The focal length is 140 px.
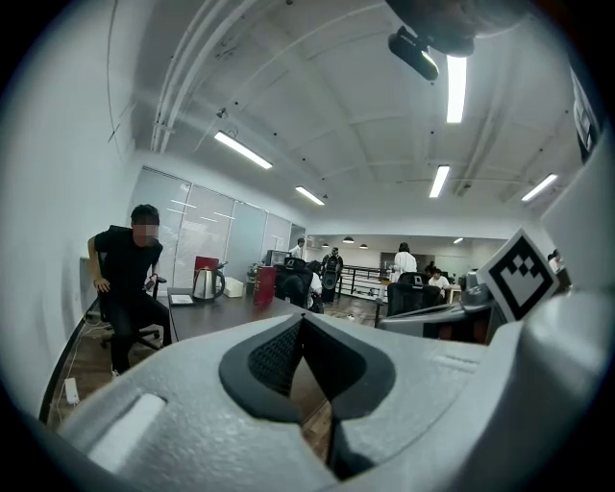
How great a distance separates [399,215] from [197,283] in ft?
16.501

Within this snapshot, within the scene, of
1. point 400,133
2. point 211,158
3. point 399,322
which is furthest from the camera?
point 211,158

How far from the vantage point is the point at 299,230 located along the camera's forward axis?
5698 mm

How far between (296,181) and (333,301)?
3859 mm

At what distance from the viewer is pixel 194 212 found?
2641 millimetres

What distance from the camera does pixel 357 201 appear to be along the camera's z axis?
4.869 m

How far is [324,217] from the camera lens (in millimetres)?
5516

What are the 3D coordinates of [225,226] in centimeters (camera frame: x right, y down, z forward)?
(-191.6, -40.5, 325.0)

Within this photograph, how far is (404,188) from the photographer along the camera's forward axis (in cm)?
395.4

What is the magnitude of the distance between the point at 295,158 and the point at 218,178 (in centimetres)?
202.4

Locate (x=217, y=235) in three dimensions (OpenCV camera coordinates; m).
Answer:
(-2.034, -0.166, 3.105)

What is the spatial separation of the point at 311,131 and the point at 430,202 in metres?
3.984

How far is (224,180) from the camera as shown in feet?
10.276

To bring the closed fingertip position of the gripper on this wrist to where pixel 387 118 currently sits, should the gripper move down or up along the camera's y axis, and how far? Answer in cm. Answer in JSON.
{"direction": "up", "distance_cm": 242.0}

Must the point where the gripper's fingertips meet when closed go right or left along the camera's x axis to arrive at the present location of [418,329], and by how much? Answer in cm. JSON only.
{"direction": "right", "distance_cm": 10.6}

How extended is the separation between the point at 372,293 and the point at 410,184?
3.686 meters

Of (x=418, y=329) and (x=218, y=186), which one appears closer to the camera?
(x=418, y=329)

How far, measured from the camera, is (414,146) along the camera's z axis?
2.354 meters

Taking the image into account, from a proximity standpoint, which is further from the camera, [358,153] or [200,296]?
[358,153]

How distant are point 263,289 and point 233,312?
0.290 m

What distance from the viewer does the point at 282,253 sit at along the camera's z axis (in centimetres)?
340.8

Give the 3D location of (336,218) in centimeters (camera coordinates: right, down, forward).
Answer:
(119.0, -90.1, 521.9)

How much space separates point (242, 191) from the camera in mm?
3573

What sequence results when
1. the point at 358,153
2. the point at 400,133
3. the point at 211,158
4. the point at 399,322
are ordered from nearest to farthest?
the point at 399,322 → the point at 400,133 → the point at 211,158 → the point at 358,153

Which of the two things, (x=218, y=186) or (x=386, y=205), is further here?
(x=386, y=205)

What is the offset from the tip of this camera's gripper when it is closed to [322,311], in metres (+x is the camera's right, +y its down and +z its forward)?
(0.294, 1.111, 2.191)

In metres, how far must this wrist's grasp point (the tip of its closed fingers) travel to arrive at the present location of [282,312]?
0.889
